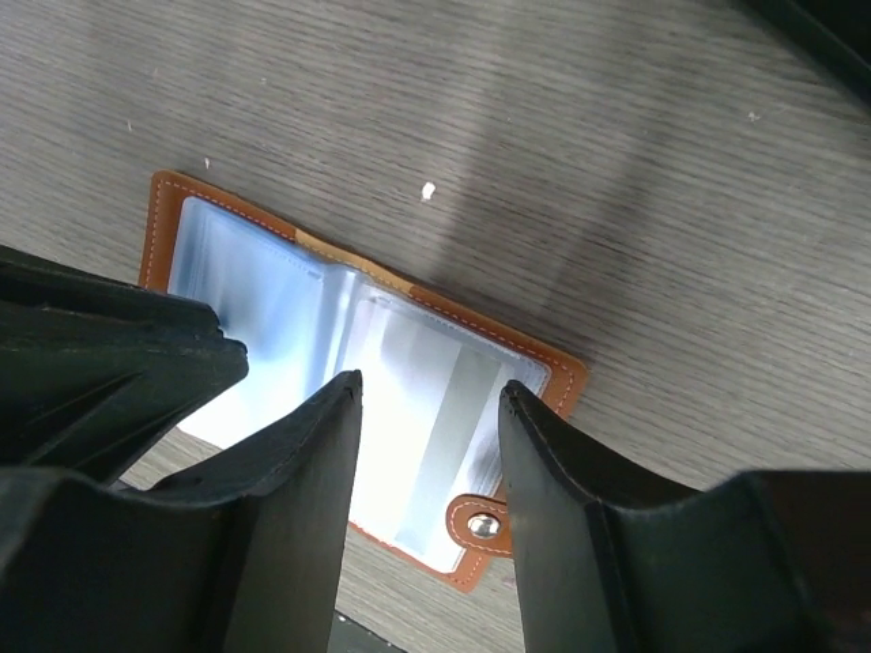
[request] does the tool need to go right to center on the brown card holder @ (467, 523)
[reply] yep
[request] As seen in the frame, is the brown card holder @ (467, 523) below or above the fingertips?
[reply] below
